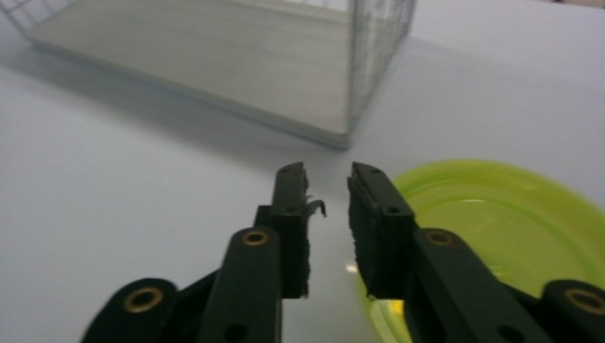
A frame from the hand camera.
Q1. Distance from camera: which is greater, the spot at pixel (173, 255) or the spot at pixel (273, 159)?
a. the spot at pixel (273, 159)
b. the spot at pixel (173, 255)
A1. a

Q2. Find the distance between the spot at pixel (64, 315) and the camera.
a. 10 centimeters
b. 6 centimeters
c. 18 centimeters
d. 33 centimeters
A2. c

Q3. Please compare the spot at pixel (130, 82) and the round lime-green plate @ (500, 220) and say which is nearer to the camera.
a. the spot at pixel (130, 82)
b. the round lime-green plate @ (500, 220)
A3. b

